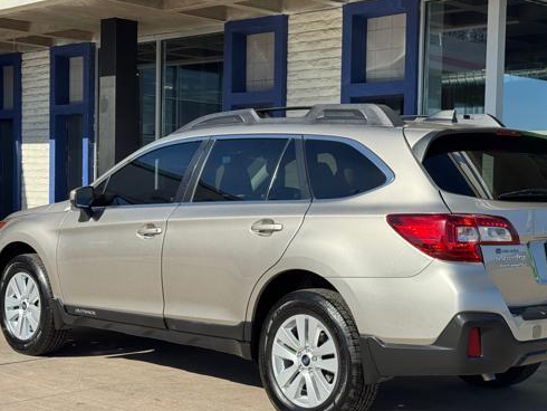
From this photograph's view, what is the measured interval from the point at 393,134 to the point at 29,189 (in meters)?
12.4

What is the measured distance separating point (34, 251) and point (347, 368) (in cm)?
336

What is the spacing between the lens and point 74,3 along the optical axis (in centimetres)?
1197

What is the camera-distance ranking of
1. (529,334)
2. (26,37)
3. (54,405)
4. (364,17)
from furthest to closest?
1. (26,37)
2. (364,17)
3. (54,405)
4. (529,334)

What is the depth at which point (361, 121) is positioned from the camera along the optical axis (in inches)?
222

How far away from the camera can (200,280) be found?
5930 mm

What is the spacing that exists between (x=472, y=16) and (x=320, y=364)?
21.0 feet

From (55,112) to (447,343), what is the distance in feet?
40.1

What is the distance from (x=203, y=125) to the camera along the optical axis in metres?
6.56

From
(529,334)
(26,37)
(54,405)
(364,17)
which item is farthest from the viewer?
(26,37)

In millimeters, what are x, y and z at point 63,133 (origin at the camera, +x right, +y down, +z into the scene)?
(-3613, -1237, 16027)

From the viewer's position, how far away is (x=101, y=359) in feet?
24.0

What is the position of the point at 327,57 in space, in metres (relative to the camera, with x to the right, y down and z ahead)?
(0.70, -1.91, 11.92)

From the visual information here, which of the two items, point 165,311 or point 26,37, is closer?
point 165,311

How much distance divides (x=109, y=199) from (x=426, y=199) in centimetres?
279

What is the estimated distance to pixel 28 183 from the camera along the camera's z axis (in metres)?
16.6

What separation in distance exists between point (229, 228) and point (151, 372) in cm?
164

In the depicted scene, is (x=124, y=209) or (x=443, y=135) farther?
(x=124, y=209)

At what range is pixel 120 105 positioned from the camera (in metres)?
13.1

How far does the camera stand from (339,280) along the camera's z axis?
5.10 metres

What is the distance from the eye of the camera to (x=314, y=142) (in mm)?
5670

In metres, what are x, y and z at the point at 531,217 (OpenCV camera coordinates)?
(1.41, 0.06, 5.02)
